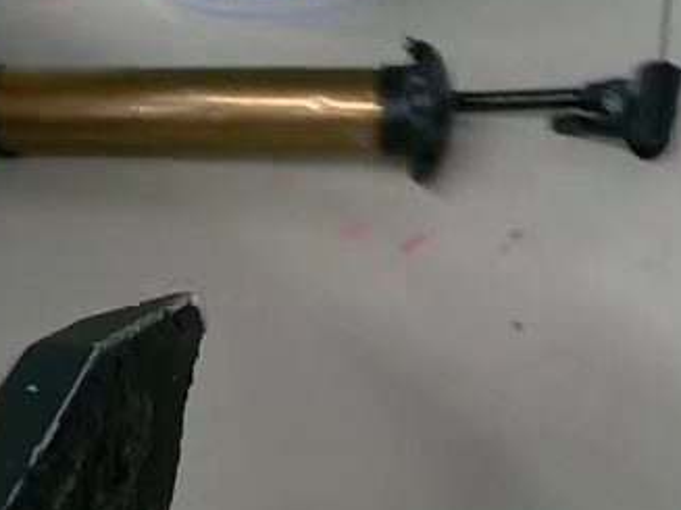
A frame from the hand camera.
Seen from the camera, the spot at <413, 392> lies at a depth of 20.5 cm.
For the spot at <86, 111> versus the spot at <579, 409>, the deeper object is the spot at <86, 111>.
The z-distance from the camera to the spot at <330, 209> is 25.3 cm.
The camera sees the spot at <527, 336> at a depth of 21.0 cm.
